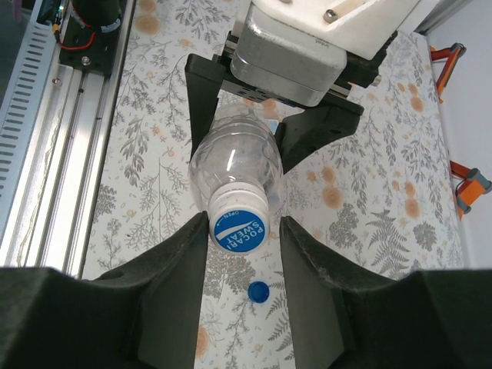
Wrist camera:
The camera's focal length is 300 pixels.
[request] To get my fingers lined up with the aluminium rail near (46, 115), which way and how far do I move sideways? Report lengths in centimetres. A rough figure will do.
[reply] 28 to the left
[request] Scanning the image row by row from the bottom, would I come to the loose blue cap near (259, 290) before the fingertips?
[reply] yes
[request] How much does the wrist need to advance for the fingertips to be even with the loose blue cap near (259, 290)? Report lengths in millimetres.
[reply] 85
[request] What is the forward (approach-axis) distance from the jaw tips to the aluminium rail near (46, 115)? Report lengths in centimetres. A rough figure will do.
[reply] 25
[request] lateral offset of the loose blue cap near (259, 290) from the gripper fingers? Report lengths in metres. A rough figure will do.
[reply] 0.02 to the right
